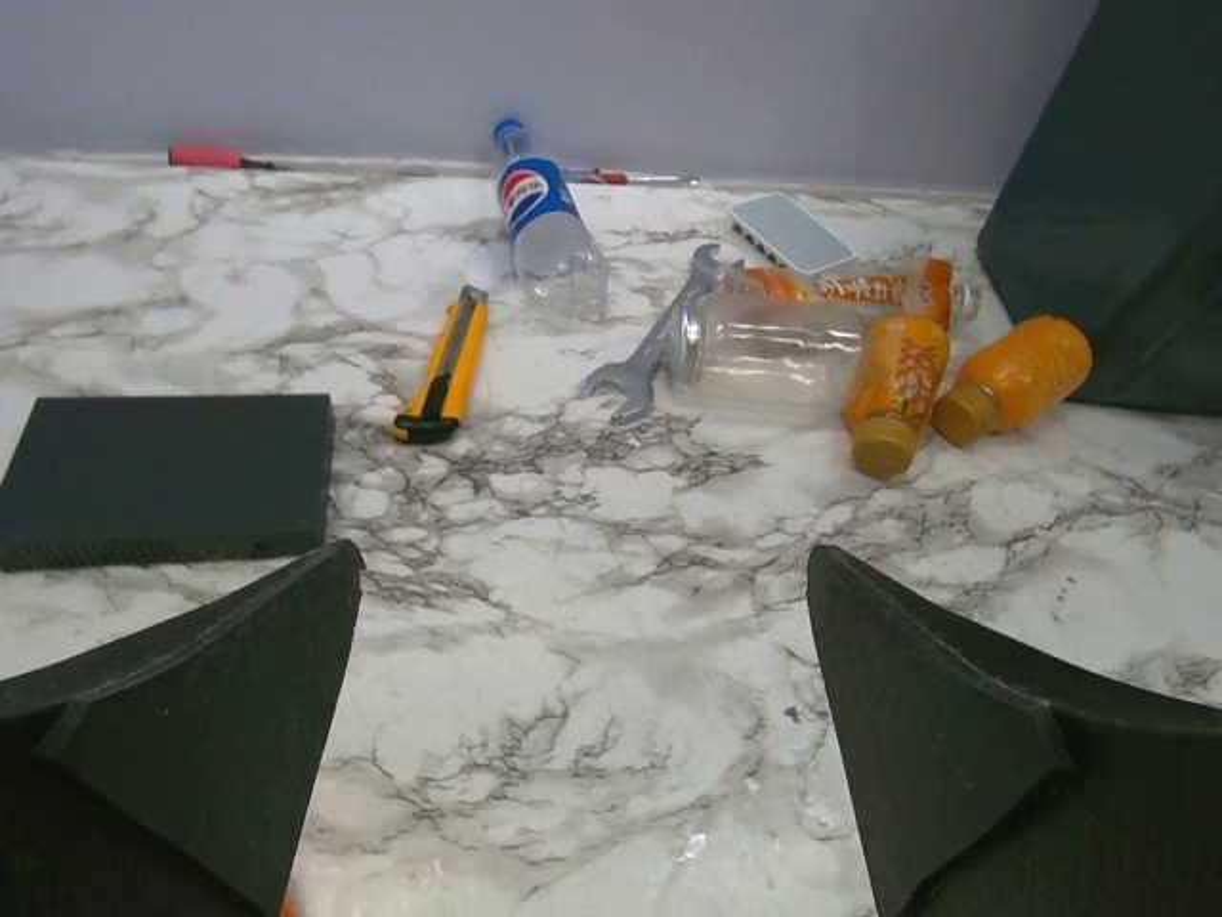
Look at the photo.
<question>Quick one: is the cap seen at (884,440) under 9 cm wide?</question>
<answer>yes</answer>
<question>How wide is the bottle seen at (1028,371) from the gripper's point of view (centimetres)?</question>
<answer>6.1 cm or so.</answer>
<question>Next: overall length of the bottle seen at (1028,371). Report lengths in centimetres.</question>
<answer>It comes to about 12.5 cm.</answer>
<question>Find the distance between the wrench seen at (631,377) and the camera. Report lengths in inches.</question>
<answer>Roughly 20.7 in from the viewpoint.</answer>
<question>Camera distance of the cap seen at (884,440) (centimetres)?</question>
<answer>I'd say 47.9 cm.</answer>
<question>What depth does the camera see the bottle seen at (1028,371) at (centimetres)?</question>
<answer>I'd say 51.9 cm.</answer>
